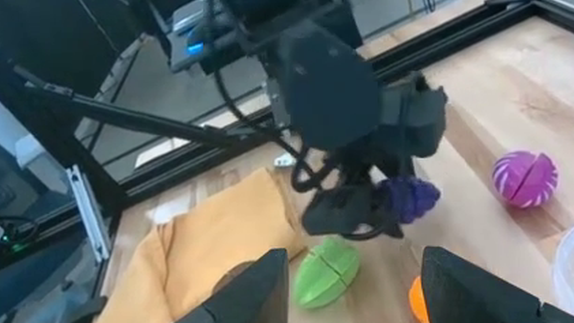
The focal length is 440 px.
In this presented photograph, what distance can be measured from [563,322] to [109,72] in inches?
188.70

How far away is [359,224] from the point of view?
332 millimetres

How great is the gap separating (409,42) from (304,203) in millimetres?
354

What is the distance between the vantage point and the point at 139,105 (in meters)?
3.87

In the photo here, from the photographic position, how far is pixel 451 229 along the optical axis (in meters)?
0.42

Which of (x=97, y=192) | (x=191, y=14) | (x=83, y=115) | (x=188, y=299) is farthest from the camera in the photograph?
(x=191, y=14)

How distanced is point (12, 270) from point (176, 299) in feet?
4.42

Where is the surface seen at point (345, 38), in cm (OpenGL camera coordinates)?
(13.7, 28.3, -103.9)

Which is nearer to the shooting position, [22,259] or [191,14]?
[22,259]

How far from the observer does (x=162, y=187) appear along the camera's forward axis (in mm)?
740

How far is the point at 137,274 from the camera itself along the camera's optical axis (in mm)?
534

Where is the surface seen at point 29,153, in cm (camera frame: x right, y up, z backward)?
(-95.1, 2.8, -170.0)

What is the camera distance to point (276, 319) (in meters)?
0.09

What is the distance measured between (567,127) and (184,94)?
337.5 centimetres

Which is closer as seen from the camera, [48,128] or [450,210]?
[450,210]

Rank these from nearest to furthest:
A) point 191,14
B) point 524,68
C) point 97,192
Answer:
point 524,68, point 97,192, point 191,14

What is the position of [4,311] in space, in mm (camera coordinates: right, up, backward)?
(-951, -508, -1519)

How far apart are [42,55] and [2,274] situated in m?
2.73

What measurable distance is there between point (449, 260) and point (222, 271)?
441 millimetres

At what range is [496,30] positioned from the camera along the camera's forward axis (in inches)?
26.32

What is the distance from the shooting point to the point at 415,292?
345mm

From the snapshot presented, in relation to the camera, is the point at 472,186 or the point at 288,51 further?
the point at 472,186

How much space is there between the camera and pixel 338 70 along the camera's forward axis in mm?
270
